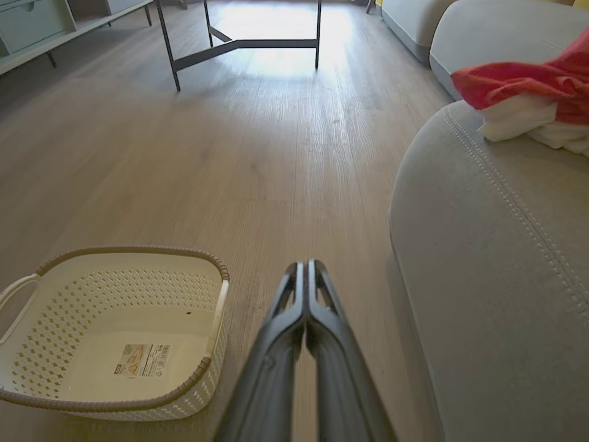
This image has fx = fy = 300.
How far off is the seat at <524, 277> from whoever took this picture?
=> I'd estimate 0.240 m.
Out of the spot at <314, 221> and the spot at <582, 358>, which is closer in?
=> The spot at <582, 358>.
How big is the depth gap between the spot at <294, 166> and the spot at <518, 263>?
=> The gap is 0.684 m.
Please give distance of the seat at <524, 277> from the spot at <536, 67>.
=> Roughly 0.202 m.
